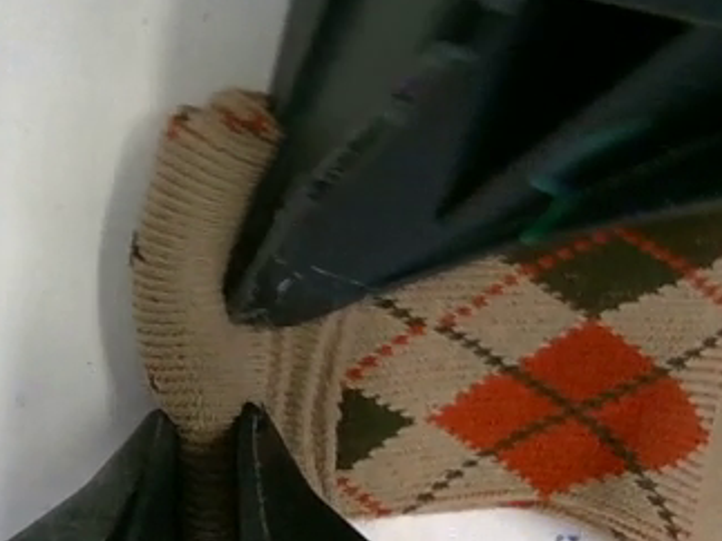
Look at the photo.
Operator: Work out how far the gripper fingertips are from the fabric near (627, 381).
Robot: ~82 mm
